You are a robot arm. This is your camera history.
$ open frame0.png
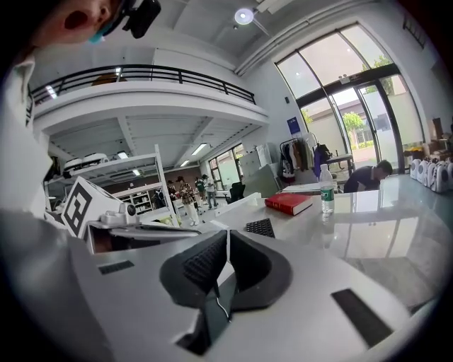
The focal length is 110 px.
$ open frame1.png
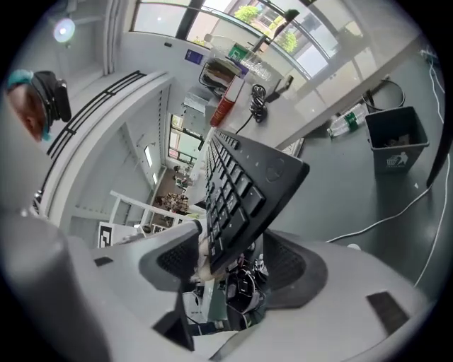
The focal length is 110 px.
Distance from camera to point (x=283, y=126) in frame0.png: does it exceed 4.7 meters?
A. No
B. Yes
A.
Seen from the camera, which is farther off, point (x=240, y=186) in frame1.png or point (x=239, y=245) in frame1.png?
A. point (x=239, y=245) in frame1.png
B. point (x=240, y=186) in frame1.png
B.
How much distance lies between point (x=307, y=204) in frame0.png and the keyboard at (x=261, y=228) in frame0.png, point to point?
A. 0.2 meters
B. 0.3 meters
B.
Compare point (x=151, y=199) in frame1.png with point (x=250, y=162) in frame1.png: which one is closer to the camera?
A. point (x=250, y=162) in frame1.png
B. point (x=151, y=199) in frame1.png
A.
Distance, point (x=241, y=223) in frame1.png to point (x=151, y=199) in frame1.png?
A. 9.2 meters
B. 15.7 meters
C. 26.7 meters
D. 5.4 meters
D.
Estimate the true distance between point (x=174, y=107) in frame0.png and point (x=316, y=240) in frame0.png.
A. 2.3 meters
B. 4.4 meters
A.
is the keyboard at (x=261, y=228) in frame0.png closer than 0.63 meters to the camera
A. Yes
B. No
A.
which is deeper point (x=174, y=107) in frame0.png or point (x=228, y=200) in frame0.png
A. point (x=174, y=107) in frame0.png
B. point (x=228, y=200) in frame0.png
B.
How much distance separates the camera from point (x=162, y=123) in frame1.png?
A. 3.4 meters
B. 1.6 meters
A.
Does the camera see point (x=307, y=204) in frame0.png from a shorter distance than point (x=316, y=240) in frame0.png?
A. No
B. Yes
A.
